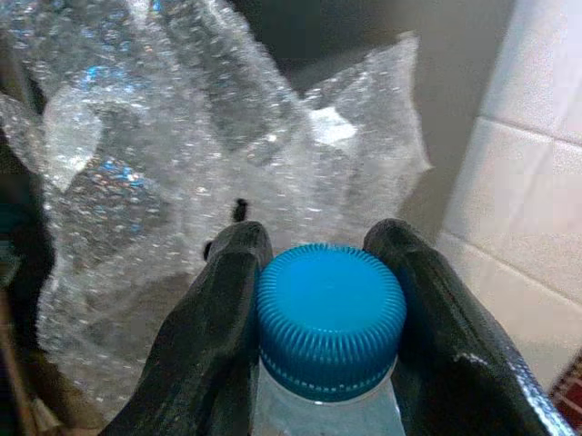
(1) Give me the direct distance from the bottle at <328, 319> to the point at <328, 92>. (in meters) Reply in plain English.
Solution: The direct distance between the bottle at <328, 319> and the point at <328, 92> works out to 0.268 m.
(2) In this picture, how far from the camera is the bottle at <328, 319>, in meters? Reply in plain English.
Solution: The depth at the bottle at <328, 319> is 0.066 m.
(3) Check whether the distance from the camera to the point at <523, 110> is below 1 m. True or false?
Solution: True.
(4) Need the farther of the point at <381, 191> and the point at <556, 93> from the camera. Reply in plain English.
Solution: Out of the point at <381, 191> and the point at <556, 93>, the one further from the camera is the point at <556, 93>.
(5) Judging by depth only, is the point at <328, 92> nearer to the viewer than the point at <135, 169>? True or false?
Solution: False.
(6) Say which is nearer to the lens: the point at <395, 295> or the point at <74, 107>. Reply in plain English.
Solution: Of the point at <395, 295> and the point at <74, 107>, the camera is closer to the point at <395, 295>.
